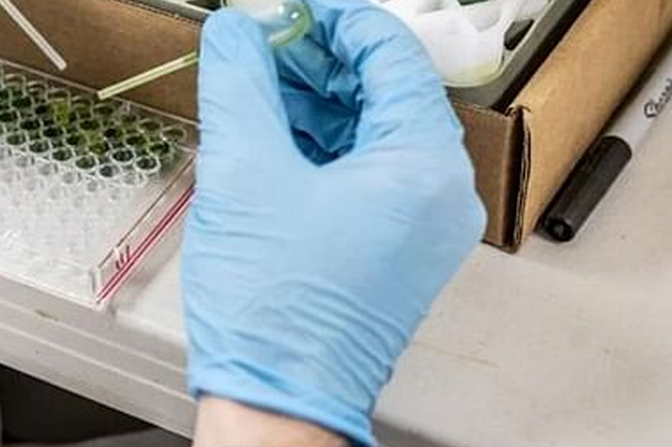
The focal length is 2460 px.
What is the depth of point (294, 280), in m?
0.715
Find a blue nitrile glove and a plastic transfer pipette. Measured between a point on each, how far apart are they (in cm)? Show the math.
Blue nitrile glove: at (320, 209), depth ≈ 71.8 cm
Plastic transfer pipette: at (271, 25), depth ≈ 76.8 cm
Offset across the image ≈ 5.8 cm
Depth offset = 76.8 - 71.8 = 5.0 cm
Total distance = √(offset across the image² + depth offset²) = √(5.8² + 5.0²) = 7.7 cm
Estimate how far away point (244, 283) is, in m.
0.720
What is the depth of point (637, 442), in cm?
73.4
